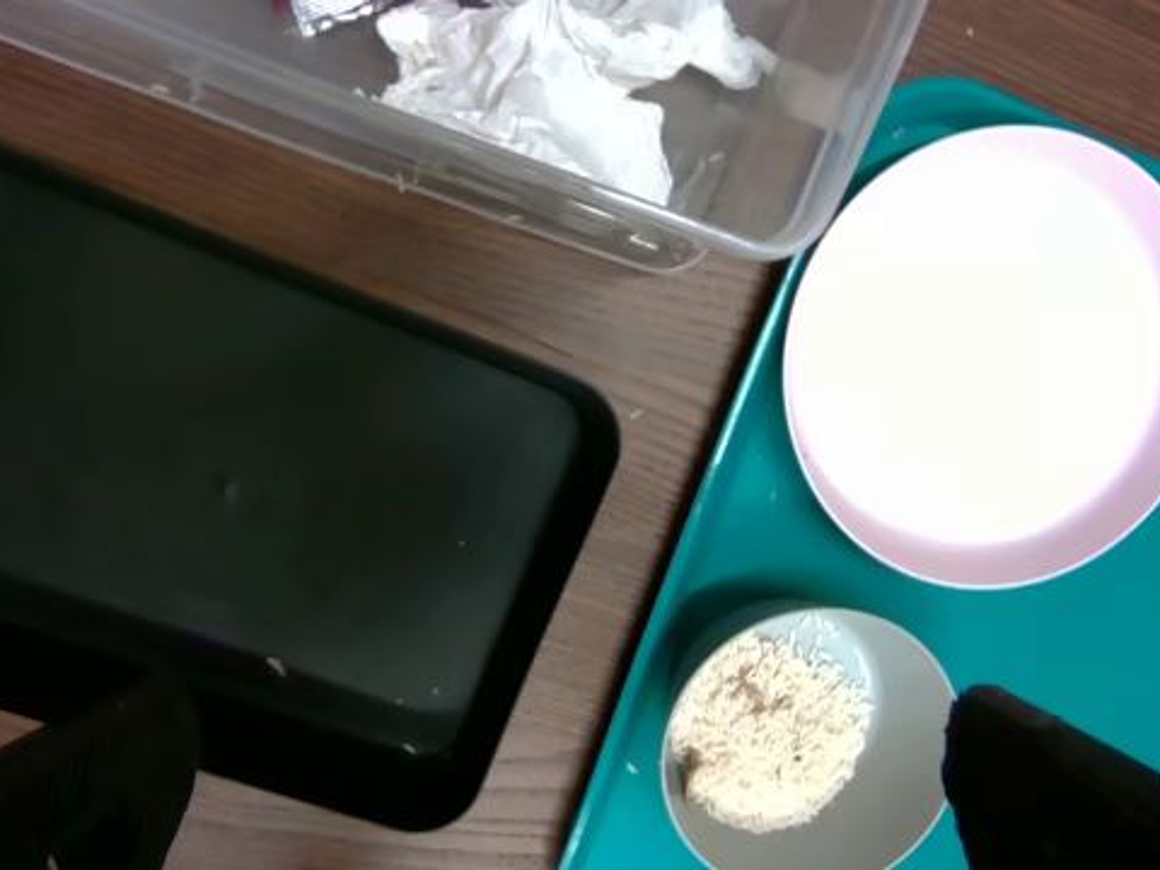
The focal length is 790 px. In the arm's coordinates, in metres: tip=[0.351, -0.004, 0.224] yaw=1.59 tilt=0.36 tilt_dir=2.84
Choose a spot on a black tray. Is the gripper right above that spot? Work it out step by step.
Black tray: pixel (213, 460)
Spot straight below the gripper: (507, 452)
Error right in the image ≈ -0.116 m
Error up in the image ≈ -0.003 m
Image right, in the arm's axes = (cos(yaw), sin(yaw)) = (cos(1.59), sin(1.59)) = (-0.019, 1.000)
Image up, in the arm's axes = (-sin(yaw), cos(yaw)) = (-1.000, -0.019)
Move = error right · image right + error up · image up = -0.116 · (-0.019, 1.000) + (-0.003) · (-1.000, -0.019) = (0.005, -0.116) m
Target = tip + move = (0.351, -0.004) + (0.005, -0.116) = (0.356, -0.120) m
Length of the move = √(0.005² + (-0.116)²) = 0.116 m
Lined up (within 0.02 m)? 0.116 ≥ 0.02, so no
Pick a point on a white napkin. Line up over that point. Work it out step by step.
White napkin: pixel (552, 76)
Spot straight below the gripper: (507, 452)
Error right in the image ≈ 0.014 m
Error up in the image ≈ 0.136 m
Image right, in the arm's axes = (cos(yaw), sin(yaw)) = (cos(1.59), sin(1.59)) = (-0.019, 1.000)
Image up, in the arm's axes = (-sin(yaw), cos(yaw)) = (-1.000, -0.019)
Move = error right · image right + error up · image up = 0.014 · (-0.019, 1.000) + 0.136 · (-1.000, -0.019) = (-0.136, 0.011) m
Target = tip + move = (0.351, -0.004) + (-0.136, 0.011) = (0.215, 0.007) m
Length of the move = √((-0.136)² + 0.011²) = 0.136 m
Lined up already (within 0.02 m)? 0.136 ≥ 0.02, so no
